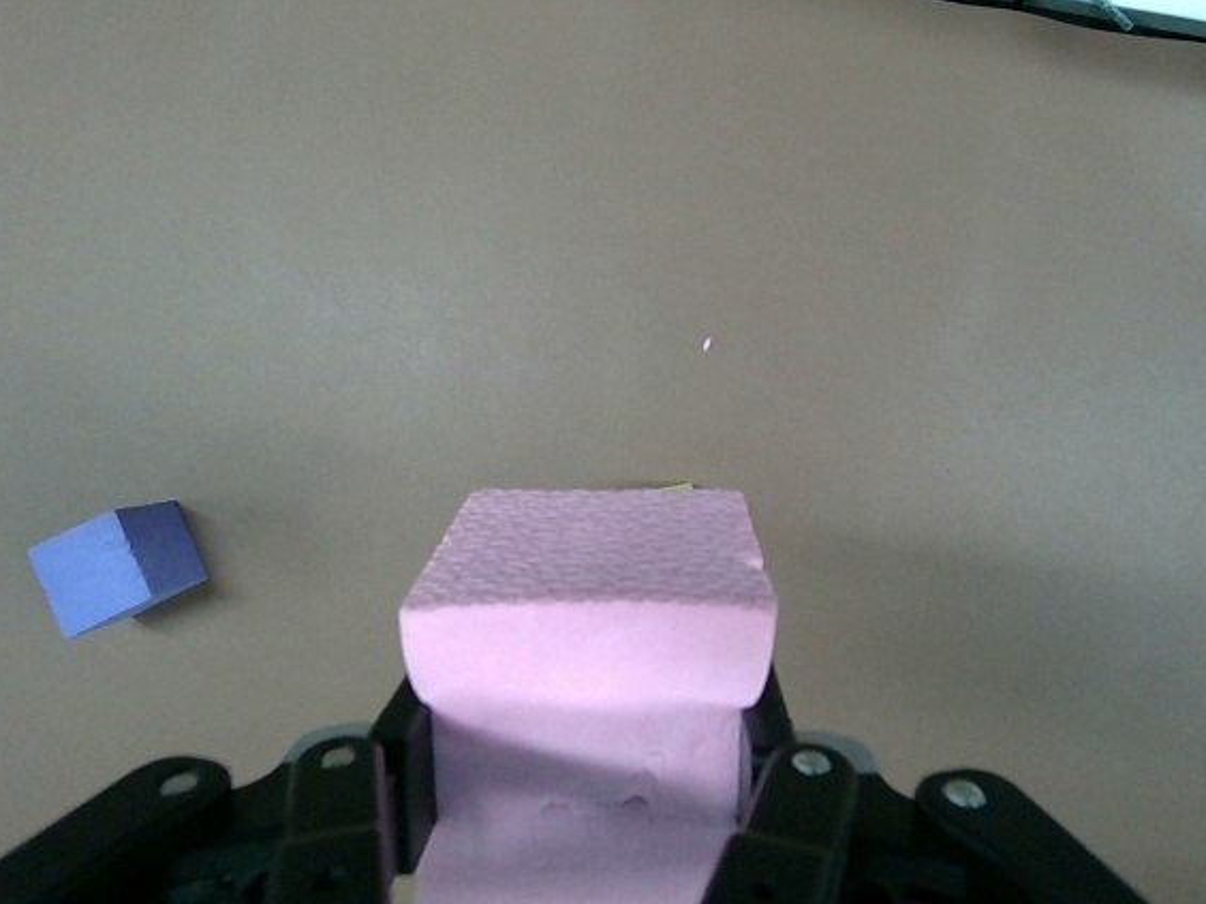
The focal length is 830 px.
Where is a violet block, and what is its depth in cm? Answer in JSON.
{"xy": [116, 563], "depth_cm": 49.1}
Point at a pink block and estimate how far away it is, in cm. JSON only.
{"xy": [589, 608], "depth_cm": 13.0}
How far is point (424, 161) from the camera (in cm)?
55.2
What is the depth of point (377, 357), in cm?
54.9
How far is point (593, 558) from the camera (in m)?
0.15
